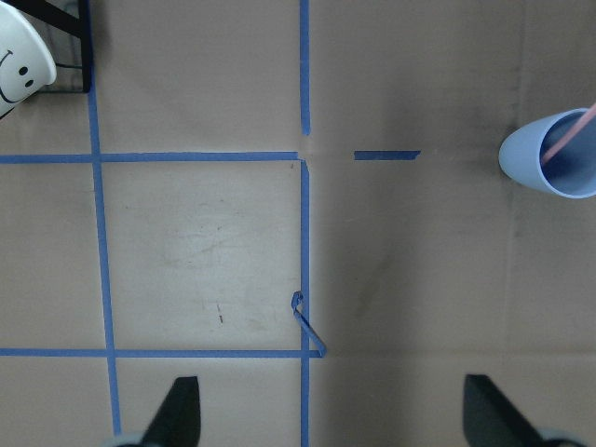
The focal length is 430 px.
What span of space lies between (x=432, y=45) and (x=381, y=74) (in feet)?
0.205

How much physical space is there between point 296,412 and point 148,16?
494 millimetres

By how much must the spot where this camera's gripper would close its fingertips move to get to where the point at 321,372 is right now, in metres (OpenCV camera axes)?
(0.012, 0.126, 0.369)

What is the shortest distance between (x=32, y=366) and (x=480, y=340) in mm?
553

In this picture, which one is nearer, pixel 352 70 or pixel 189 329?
pixel 352 70

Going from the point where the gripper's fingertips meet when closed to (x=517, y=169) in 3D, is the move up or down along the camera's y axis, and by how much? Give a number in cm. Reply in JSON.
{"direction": "up", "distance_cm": 11.2}

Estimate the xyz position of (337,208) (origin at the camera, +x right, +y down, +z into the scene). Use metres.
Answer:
(0.041, -0.017, 0.497)

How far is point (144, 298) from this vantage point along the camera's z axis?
52.0 cm

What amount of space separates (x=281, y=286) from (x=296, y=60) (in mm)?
257

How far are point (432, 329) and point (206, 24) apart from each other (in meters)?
0.434

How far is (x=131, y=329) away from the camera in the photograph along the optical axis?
20.72 inches

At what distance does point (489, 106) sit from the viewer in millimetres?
475

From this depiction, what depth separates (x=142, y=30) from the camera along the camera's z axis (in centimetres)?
47.1

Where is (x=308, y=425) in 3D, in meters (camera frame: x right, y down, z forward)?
(0.008, 0.254, 0.541)

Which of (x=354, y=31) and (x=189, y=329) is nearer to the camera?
(x=354, y=31)

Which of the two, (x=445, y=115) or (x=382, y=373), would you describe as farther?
(x=382, y=373)

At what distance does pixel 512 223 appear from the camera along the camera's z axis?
494 millimetres

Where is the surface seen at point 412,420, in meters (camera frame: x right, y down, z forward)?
(0.137, 0.246, 0.536)

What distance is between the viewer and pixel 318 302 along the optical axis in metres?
0.515

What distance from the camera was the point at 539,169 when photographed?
14.86 inches

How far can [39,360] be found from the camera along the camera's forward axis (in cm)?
53.5

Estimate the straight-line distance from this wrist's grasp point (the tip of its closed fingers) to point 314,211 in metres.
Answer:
0.345

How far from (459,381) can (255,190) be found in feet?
1.112

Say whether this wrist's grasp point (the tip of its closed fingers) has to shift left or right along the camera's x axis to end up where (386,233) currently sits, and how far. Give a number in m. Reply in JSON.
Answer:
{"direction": "right", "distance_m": 0.087}

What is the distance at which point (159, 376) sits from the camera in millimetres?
535
